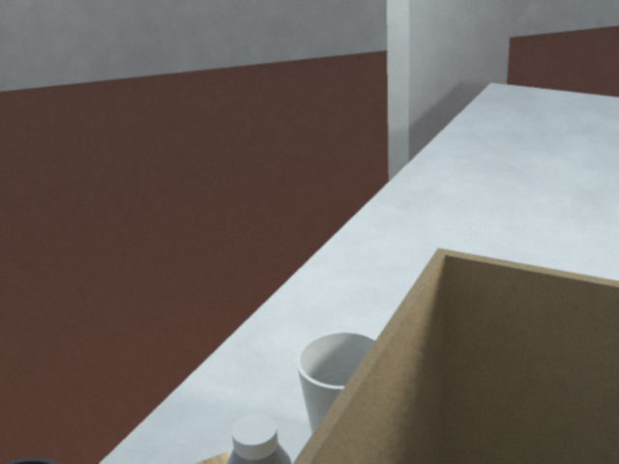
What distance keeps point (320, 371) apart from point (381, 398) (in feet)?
0.73

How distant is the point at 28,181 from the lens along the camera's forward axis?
2.74 m

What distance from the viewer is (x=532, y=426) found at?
556mm

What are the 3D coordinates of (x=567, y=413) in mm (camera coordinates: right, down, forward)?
(167, 117, 539)

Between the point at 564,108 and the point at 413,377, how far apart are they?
3.069ft

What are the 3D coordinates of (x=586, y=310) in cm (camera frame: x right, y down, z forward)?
(16.6, 4.7, 49.8)

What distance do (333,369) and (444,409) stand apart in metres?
0.12

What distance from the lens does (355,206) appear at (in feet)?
8.04

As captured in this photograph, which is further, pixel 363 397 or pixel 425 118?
pixel 425 118

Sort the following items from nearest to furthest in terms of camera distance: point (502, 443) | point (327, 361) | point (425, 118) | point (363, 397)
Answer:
point (363, 397)
point (502, 443)
point (327, 361)
point (425, 118)

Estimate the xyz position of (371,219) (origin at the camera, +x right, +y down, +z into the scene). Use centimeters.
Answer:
(7.7, -1.5, 103.6)

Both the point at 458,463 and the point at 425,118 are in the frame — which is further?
the point at 425,118

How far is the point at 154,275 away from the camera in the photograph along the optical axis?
7.112 ft

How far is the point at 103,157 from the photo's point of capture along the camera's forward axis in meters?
2.88

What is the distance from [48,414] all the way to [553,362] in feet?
4.60

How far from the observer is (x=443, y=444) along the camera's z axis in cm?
59.9

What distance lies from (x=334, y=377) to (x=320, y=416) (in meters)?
0.06

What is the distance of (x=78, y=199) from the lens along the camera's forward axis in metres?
2.59

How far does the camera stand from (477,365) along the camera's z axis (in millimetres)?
553

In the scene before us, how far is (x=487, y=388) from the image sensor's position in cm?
55.8

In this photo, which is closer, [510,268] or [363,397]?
[363,397]

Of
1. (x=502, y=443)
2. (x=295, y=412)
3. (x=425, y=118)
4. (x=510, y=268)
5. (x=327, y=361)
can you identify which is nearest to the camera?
(x=510, y=268)

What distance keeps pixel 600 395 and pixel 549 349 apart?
4.3cm
